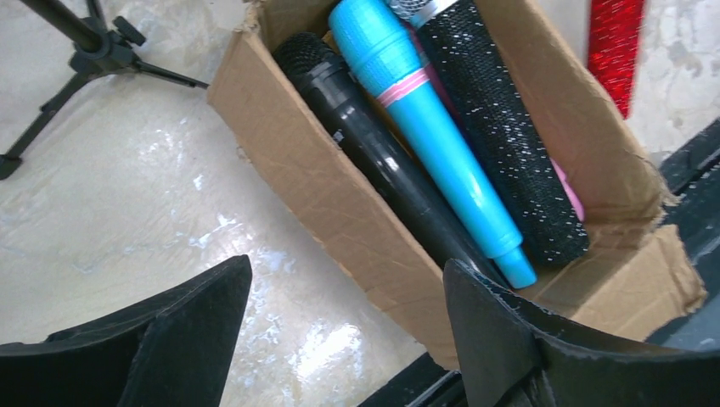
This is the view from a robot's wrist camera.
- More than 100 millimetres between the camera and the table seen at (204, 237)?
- yes
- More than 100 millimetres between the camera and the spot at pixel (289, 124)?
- yes
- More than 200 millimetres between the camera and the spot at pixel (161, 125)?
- yes
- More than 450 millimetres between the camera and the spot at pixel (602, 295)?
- no
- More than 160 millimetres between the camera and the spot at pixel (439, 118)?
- yes
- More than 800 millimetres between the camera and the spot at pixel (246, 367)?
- no
